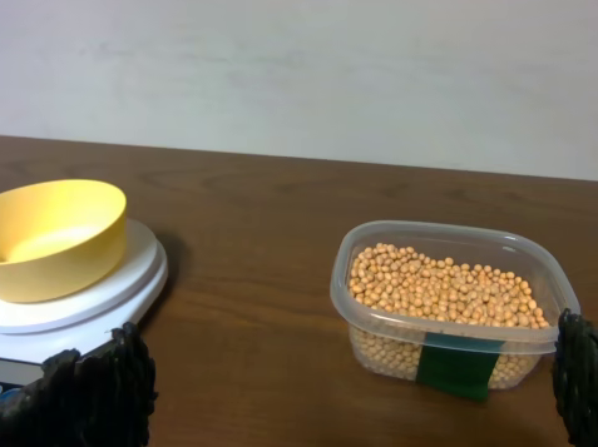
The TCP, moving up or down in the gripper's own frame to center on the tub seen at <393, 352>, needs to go 0.119 m down.
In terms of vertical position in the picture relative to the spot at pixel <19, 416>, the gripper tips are further up.
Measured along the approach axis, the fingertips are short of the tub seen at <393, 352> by 0.135 m.
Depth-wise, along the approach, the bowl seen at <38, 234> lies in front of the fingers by 0.230 m.
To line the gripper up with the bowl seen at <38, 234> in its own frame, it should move 0.258 m left and 0.081 m down.
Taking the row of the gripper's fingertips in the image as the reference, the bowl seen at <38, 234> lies above it.
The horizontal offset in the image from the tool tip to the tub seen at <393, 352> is 0.032 m right.
